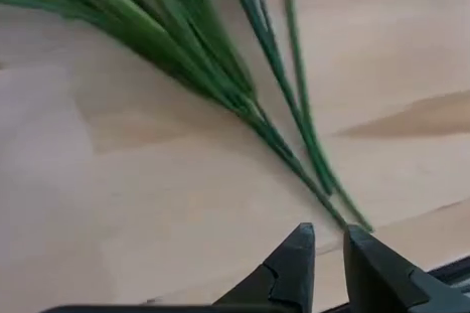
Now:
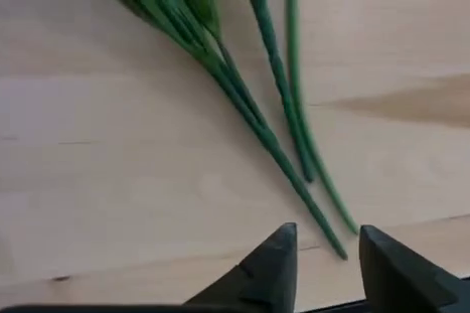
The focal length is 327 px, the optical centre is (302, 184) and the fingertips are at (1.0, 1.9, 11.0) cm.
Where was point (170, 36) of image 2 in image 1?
[224, 105]
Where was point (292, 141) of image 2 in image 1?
[313, 165]
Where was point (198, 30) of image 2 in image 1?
[243, 98]
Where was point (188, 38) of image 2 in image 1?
[236, 105]
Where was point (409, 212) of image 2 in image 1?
[409, 208]
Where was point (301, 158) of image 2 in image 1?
[321, 177]
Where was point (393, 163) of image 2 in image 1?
[389, 171]
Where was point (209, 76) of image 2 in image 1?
[251, 127]
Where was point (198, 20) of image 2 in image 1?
[242, 92]
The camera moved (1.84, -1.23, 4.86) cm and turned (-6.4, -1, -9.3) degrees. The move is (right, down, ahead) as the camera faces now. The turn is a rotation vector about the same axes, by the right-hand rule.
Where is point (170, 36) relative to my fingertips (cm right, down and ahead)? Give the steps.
In image 1: (224, 105)
Lens distortion: small
With the camera's turn undone = (224, 105) rotated by (6.4, 1, 9.3) degrees = (245, 54)
Shift in x = 245 - 170 = 75 px
Pixels from centre = 245 - 302 = -57 px
Depth = (focal length * move right - pixels from centre * move ahead) / shift = (327 * 1.84 - (-57) * 4.86) / 75 = (601.68 - (-277.02)) / 75 = 878.7 / 75 = 11.7 cm
Right of the camera = (x - centre x) * depth / focal length = (170 - 302) * 11.7 / 327 = -4.7 cm
Down from the camera = (y - centre y) * depth / focal length = (36 - 184) * 11.7 / 327 = -5.3 cm
Offset = (right, down, depth) - fingertips = (-4.7, -5.3, 11.7) - (1.0, 1.9, 11.0) = (-5.7, -7.2, 0.7) cm
Between the fingers? no
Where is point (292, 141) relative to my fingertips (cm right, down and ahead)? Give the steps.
In image 1: (313, 165)
Lens distortion: small
With the camera's turn undone = (313, 165) rotated by (6.4, 1, 9.3) degrees = (325, 131)
Shift in x = 325 - 292 = 33 px
Pixels from centre = 325 - 302 = 23 px
Depth = (focal length * move right - pixels from centre * move ahead) / shift = (327 * 1.84 - 23 * 4.86) / 33 = (601.68 - 111.78) / 33 = 489.9 / 33 = 14.8 cm
Right of the camera = (x - centre x) * depth / focal length = (292 - 302) * 14.8 / 327 = -0.5 cm
Down from the camera = (y - centre y) * depth / focal length = (141 - 184) * 14.8 / 327 = -1.9 cm
Offset = (right, down, depth) - fingertips = (-0.5, -1.9, 14.8) - (1.0, 1.9, 11.0) = (-1.5, -3.8, 3.8) cm
Between the fingers? no
